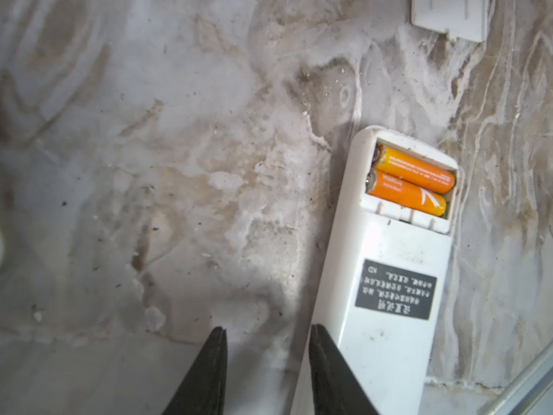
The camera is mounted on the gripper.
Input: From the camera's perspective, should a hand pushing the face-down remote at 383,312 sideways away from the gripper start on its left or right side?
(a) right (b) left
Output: b
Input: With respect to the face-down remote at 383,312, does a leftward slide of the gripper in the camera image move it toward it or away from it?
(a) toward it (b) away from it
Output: b
